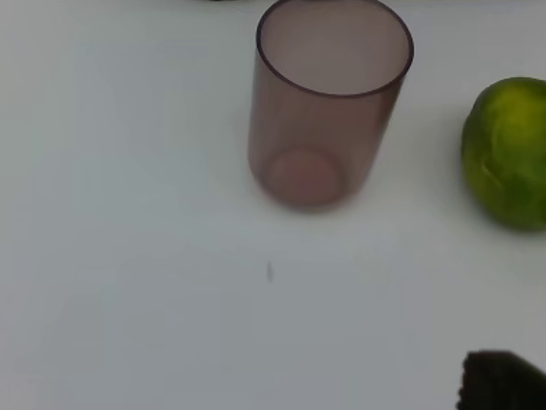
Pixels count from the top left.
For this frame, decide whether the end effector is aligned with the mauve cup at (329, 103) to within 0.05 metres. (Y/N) N
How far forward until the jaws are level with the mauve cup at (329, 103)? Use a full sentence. Projected onto the approach axis, the distance from the fingertips to the mauve cup at (329, 103) comes to 0.239 metres.
